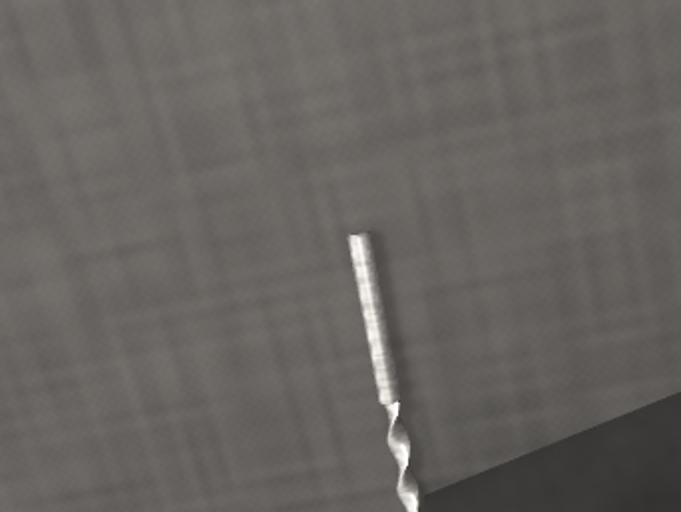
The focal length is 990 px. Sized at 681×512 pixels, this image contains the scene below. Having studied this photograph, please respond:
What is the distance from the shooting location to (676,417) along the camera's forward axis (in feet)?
0.452

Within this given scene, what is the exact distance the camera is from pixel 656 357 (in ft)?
0.465

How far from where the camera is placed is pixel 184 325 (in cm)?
14.9

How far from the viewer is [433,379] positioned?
0.147 metres
